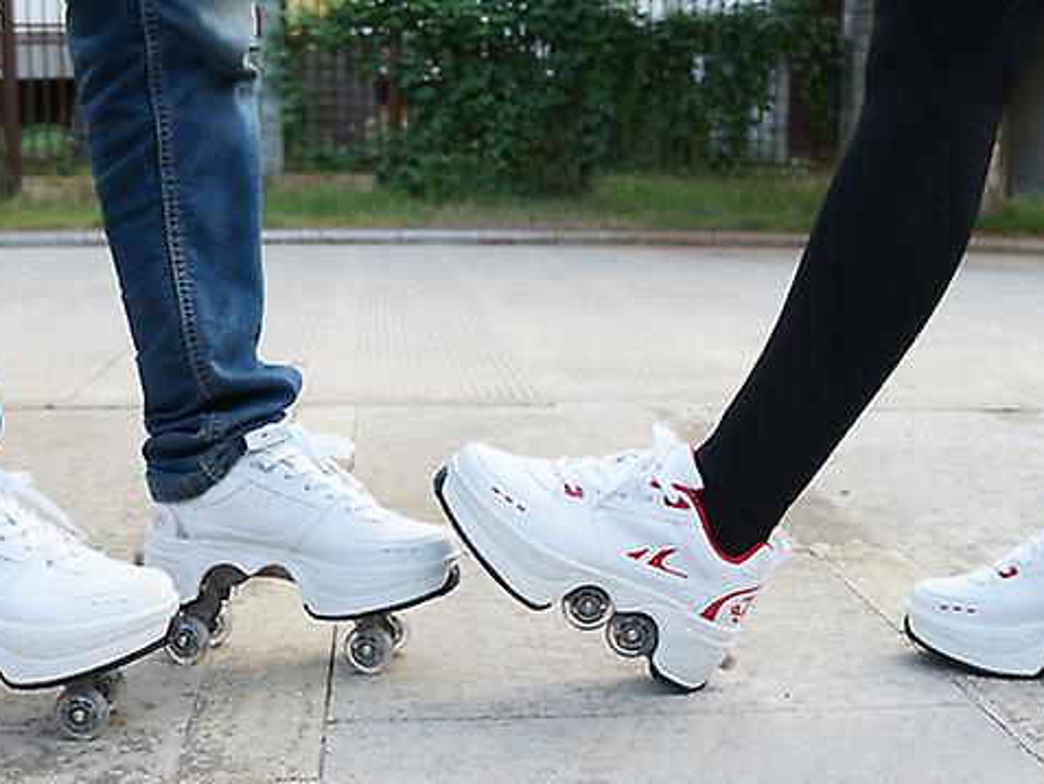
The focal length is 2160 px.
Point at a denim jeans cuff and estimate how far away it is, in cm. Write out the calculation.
Position in the image: (200, 474)
Opposite edges: (152, 498), (246, 443)
Apparent size = √((246 − 152)² + (498 − 443)²) = 109 px
Real size ≈ 9.1 cm
Depth = focal length × real size / apparent size = 2160 × 9.1 / 109 = 180.3 cm
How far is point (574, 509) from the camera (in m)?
1.777
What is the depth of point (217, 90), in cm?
182.6
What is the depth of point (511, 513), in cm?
177.3
